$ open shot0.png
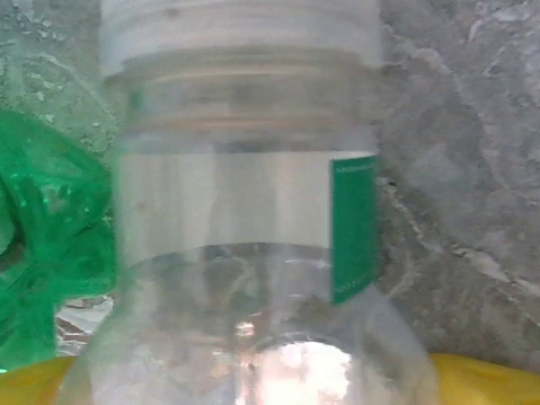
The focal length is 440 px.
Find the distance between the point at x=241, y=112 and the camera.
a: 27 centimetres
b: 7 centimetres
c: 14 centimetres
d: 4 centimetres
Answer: b
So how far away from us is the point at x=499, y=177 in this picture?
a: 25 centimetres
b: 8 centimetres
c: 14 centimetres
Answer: b
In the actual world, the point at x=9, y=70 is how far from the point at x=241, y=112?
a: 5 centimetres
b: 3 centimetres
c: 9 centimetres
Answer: c
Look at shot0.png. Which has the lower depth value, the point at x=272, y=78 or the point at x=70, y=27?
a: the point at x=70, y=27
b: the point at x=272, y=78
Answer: b
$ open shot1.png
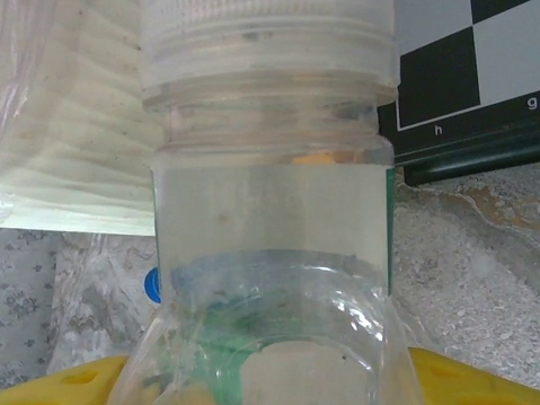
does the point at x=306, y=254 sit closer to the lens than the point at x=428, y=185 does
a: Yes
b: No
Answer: a
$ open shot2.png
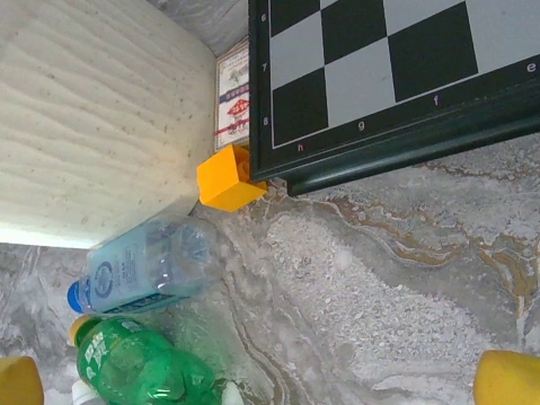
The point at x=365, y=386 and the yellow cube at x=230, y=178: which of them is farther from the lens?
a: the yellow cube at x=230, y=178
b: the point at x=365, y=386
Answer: a
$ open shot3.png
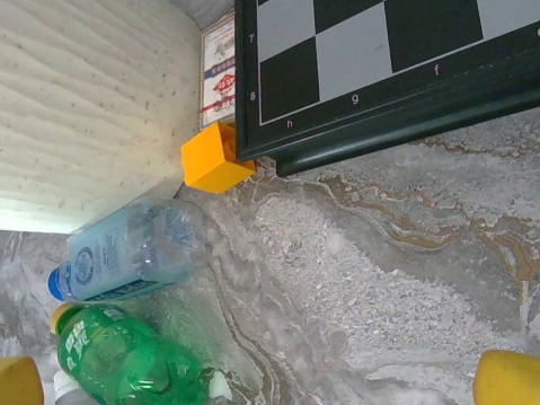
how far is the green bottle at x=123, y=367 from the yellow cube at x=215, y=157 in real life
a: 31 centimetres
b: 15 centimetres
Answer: b
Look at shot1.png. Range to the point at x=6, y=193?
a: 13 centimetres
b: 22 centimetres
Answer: b
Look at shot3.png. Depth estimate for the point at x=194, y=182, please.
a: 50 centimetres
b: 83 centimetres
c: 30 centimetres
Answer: c
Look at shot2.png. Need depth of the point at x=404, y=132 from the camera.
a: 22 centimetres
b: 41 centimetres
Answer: a
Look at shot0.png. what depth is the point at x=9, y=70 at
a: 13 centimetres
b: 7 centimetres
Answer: a
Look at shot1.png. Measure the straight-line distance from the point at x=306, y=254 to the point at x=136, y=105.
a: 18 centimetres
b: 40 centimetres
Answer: a
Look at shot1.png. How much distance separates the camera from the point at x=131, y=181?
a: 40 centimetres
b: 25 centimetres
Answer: b
